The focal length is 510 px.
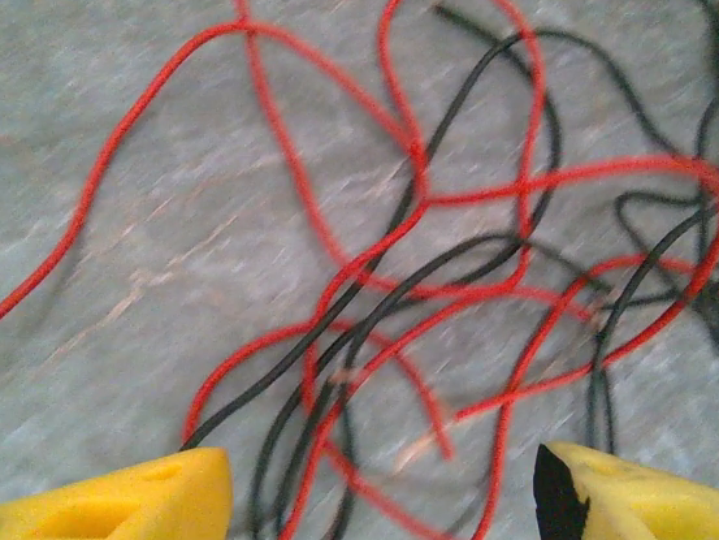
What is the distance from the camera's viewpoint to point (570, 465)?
77mm

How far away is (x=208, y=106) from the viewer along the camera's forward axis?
0.584ft

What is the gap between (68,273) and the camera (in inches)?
6.36

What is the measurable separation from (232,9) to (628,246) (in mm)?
173

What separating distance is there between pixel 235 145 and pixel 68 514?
0.131m

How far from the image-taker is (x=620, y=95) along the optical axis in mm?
207

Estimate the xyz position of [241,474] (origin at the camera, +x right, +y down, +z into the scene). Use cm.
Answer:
(-3.7, 6.4, 16.0)

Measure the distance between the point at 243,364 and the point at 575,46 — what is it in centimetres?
18.0

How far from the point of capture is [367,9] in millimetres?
194

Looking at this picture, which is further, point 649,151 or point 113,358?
point 649,151

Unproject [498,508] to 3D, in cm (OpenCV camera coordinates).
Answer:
(4.8, 8.2, 17.2)

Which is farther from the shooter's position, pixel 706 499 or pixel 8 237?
pixel 8 237

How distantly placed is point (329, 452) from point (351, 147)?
104mm

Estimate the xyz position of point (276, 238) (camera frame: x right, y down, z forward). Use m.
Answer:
(-0.028, -0.010, 0.174)

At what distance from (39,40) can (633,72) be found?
223 mm

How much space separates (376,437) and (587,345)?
8.6 cm

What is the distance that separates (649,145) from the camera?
20.6 centimetres

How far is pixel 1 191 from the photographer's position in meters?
0.162

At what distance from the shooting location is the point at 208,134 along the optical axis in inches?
6.94

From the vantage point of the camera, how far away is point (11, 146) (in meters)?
0.165

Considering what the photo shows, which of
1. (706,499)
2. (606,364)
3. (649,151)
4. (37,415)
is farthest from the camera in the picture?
(649,151)

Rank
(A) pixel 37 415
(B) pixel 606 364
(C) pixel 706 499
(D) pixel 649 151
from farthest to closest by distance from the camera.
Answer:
(D) pixel 649 151 → (B) pixel 606 364 → (A) pixel 37 415 → (C) pixel 706 499
